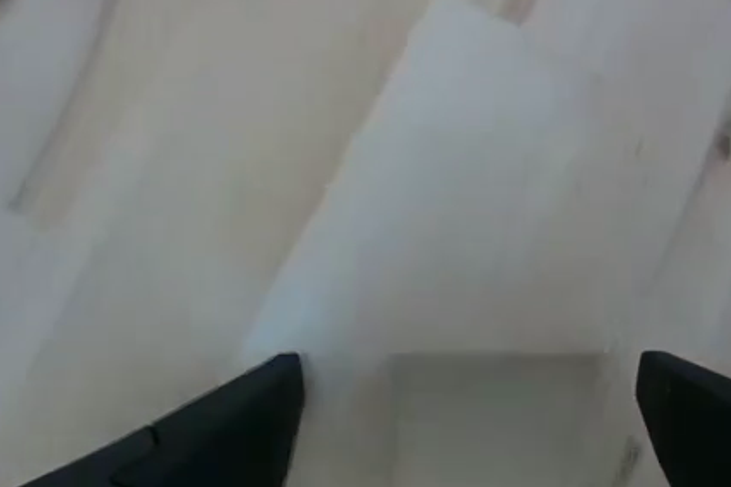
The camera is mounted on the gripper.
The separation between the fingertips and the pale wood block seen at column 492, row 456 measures 1.6 cm.
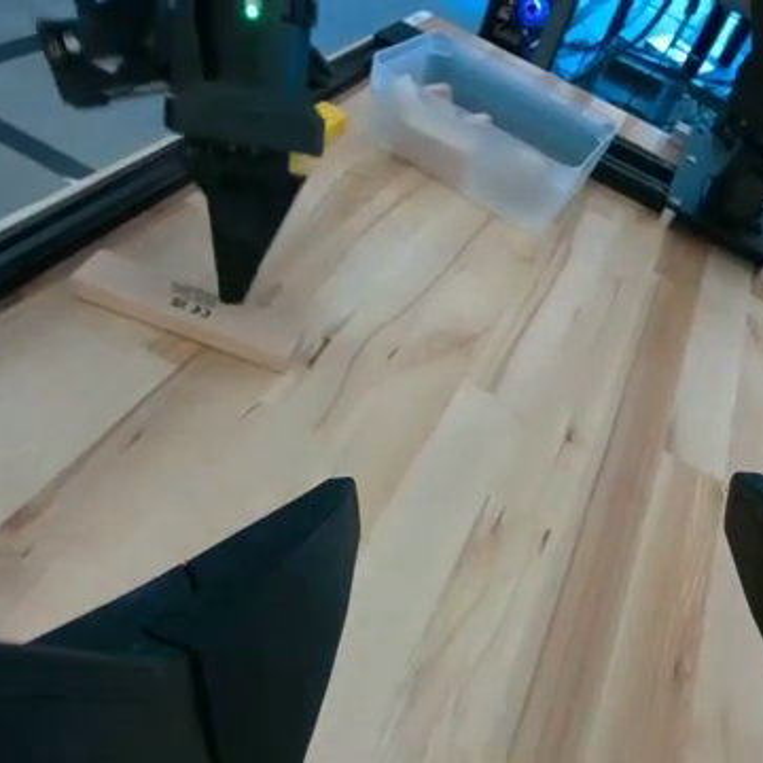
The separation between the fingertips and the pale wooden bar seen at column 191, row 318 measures 31.9 cm.
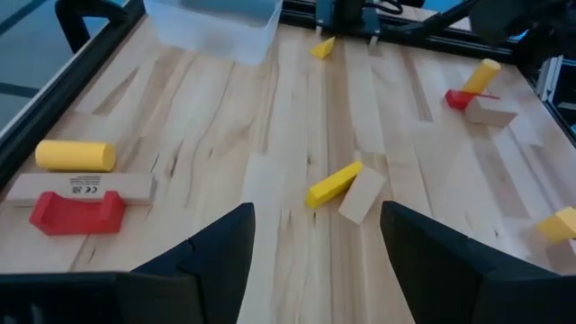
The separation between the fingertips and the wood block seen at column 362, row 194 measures 21.7 cm.
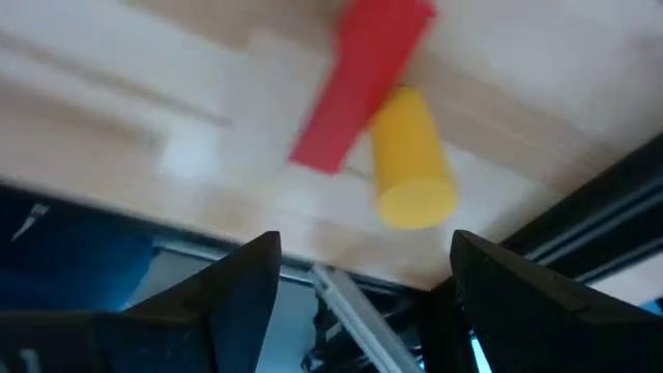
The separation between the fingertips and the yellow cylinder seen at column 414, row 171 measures 3.5 cm.
